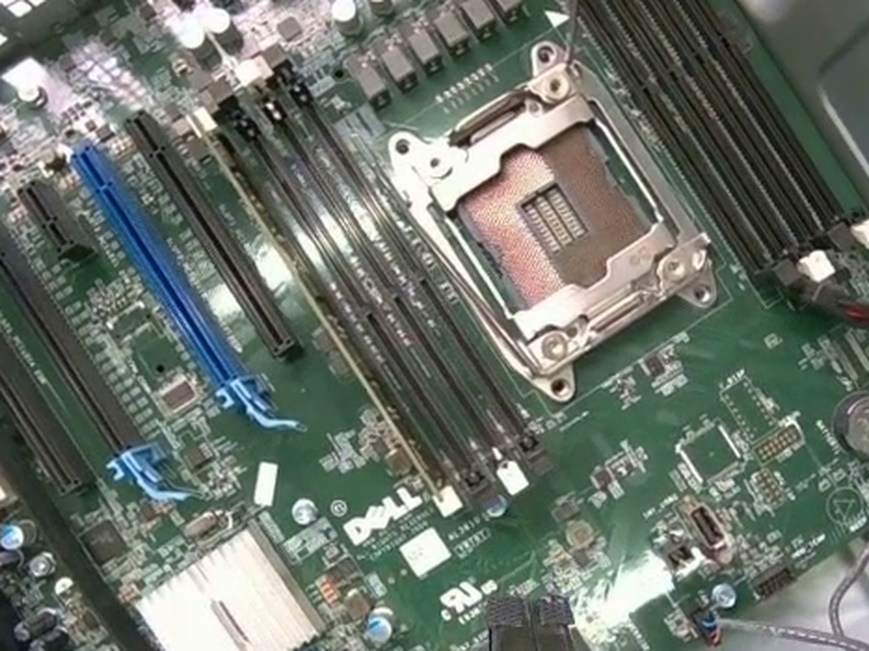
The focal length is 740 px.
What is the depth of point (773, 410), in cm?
24.3
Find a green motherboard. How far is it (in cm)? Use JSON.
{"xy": [678, 482], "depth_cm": 24.3}
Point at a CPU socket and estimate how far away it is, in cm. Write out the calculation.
Location: (562, 235)
Edge pixels: (481, 110), (623, 326)
Span in pixels = √((623 − 481)² + (326 − 110)²) = 258 px
True span ≈ 8.4 cm
Distance from the camera = focal length × true span ÷ span in pixels = 740 × 8.4 ÷ 258 = 24.1 cm
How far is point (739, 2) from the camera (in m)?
0.243
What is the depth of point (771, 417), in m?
0.243
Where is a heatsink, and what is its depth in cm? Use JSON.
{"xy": [231, 616], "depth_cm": 23.1}
